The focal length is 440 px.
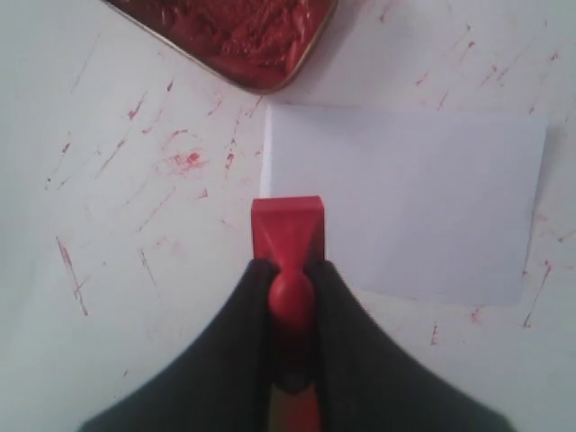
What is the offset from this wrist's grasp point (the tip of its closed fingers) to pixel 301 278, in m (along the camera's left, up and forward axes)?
(-0.002, 0.015, -0.019)

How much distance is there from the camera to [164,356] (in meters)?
0.275

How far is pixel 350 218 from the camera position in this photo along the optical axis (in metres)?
0.256

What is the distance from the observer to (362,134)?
24.9 centimetres

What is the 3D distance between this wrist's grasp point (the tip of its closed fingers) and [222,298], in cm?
15.6

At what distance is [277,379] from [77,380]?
22.8 cm

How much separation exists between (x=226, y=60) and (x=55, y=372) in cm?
21.9

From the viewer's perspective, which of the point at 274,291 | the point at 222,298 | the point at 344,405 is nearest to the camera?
the point at 344,405

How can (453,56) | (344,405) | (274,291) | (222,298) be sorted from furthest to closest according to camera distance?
(222,298)
(453,56)
(274,291)
(344,405)

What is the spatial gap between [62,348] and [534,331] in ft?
0.929

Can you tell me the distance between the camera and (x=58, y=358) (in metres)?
0.280

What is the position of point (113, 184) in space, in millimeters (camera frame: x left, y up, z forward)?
(102, 8, 262)

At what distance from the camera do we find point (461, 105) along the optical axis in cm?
24.4

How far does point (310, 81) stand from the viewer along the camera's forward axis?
248 mm

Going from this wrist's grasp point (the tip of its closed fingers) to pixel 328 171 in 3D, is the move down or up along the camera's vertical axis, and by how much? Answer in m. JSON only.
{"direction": "up", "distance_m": 0.049}

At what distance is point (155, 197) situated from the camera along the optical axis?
0.262 m

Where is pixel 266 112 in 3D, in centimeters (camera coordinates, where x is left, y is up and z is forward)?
(1.2, 4.8, 25.1)

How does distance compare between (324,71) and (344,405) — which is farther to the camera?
(324,71)

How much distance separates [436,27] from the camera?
239 mm

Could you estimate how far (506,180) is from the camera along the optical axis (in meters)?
0.248

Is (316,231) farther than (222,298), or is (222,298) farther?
(222,298)

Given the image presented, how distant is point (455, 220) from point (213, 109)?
0.151 metres

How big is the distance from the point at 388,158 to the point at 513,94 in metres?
0.074

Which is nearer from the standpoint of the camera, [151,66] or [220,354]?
[220,354]

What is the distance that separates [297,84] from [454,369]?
0.189m

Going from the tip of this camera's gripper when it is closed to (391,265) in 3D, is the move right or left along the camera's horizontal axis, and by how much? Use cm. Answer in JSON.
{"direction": "right", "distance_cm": 5.9}

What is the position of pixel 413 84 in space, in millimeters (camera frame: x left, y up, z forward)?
(-69, 62, 244)
